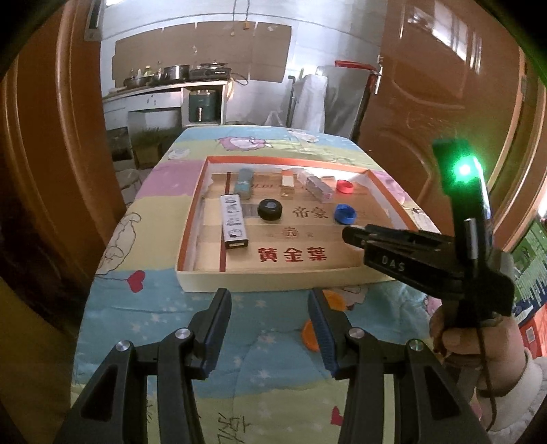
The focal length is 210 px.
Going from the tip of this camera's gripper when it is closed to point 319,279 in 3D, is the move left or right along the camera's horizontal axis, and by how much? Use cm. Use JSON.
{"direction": "right", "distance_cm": 4.5}

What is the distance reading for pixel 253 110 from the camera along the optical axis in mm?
1793

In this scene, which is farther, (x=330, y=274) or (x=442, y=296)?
(x=330, y=274)

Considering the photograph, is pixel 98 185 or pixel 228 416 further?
pixel 98 185

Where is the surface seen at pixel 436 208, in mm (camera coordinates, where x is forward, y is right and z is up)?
(547, 562, 104)

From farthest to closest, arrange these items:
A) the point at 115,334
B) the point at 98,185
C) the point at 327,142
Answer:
the point at 327,142
the point at 98,185
the point at 115,334

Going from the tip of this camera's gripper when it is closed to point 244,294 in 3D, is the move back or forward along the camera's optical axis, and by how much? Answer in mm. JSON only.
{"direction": "forward", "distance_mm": 57}

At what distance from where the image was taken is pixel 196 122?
1469mm

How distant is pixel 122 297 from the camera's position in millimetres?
160

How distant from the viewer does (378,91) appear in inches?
31.16

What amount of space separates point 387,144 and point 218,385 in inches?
41.64

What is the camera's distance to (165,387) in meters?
0.05

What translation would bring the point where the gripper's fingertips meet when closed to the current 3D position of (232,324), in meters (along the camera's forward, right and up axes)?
(0.035, -0.033, -0.039)

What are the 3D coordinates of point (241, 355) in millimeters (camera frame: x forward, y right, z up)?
(148, -23, -93)

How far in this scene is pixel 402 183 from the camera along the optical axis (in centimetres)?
72.7

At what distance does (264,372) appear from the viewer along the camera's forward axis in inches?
5.51

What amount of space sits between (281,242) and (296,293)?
6.5cm

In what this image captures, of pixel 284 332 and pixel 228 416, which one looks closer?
pixel 228 416

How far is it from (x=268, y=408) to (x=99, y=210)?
10.68 inches

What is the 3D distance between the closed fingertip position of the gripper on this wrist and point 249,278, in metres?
0.04

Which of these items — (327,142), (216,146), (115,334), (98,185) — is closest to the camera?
(115,334)

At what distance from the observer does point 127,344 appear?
2.49 inches

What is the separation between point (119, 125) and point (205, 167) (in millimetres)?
1739

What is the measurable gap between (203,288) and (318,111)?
1473mm

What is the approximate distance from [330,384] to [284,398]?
39 mm

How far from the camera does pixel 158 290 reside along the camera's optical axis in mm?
174

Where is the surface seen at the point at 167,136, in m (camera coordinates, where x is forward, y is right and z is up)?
(1.581, -0.946, 0.929)
